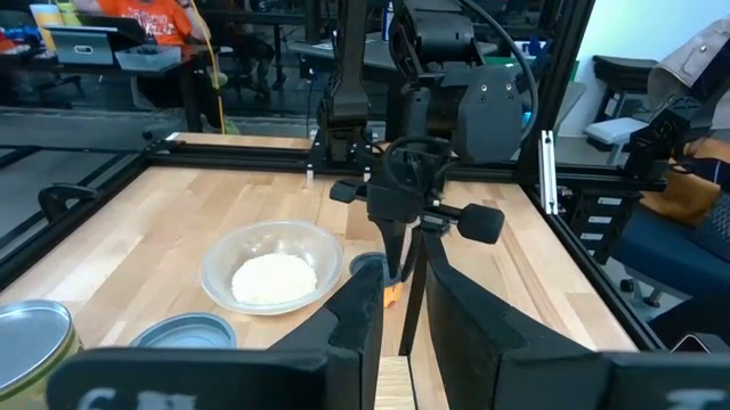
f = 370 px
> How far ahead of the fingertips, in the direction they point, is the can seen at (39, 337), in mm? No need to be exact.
For the fingertips to be even with the can seen at (39, 337), the arm must advance 76 mm.
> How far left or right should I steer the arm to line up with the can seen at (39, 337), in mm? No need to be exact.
Measured left/right from the fingertips, the can seen at (39, 337) sits 200 mm left.
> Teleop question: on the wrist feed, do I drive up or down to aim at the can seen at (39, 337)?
Per the wrist feed, pointing the jaws at the can seen at (39, 337) needs a move down.
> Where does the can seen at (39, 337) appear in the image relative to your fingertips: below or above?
The can seen at (39, 337) appears below the fingertips in the image.
